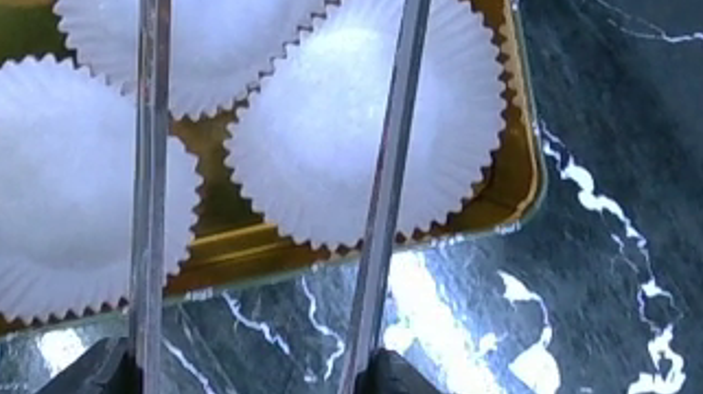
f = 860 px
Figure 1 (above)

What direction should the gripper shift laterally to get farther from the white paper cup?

Right.

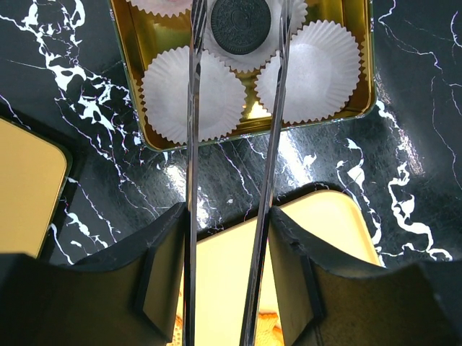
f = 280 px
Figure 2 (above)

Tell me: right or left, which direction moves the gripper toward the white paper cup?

Right.

